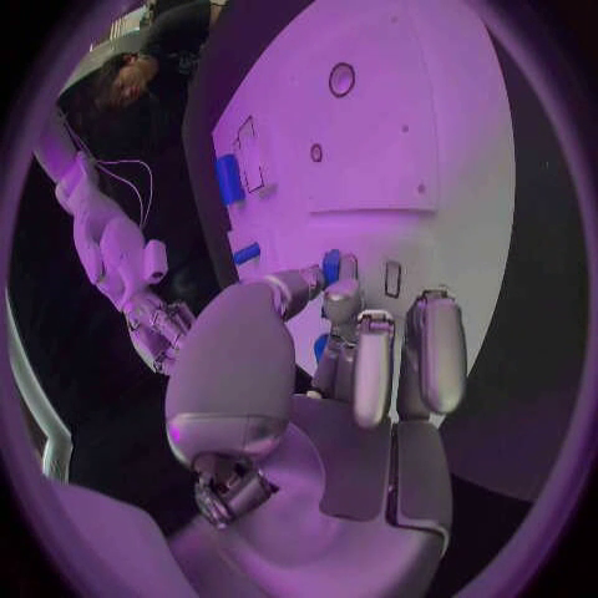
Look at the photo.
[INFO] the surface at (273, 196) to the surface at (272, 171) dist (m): 0.024
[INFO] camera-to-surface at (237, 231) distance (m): 0.273
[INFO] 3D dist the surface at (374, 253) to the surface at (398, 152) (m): 0.062
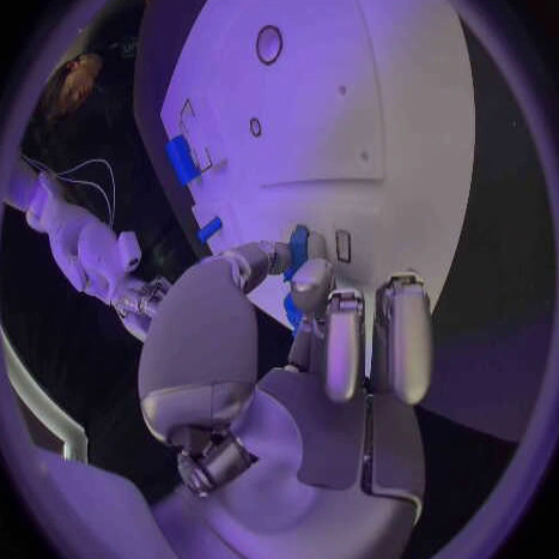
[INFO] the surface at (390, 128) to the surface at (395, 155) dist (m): 0.012
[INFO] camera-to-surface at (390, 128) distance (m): 0.060
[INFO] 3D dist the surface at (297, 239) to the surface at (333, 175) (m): 0.050
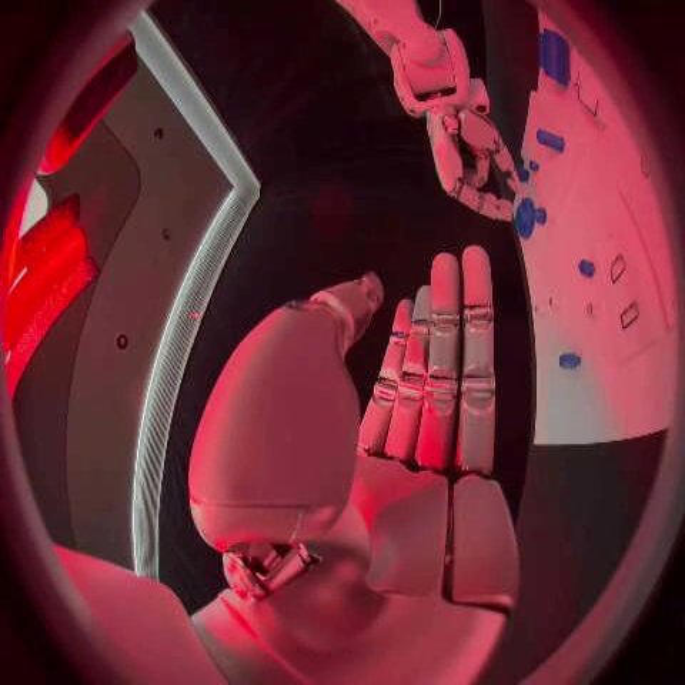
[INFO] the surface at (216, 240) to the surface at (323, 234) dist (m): 0.840
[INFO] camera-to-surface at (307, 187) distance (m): 1.213
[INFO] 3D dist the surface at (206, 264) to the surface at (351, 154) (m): 1.201
